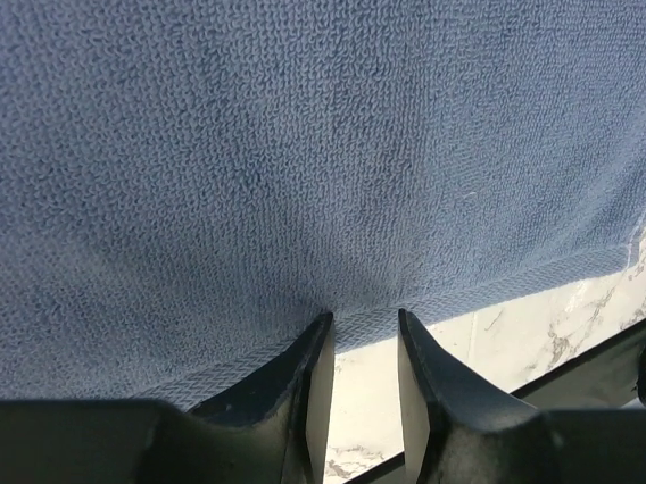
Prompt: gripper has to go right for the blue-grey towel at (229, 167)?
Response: No.

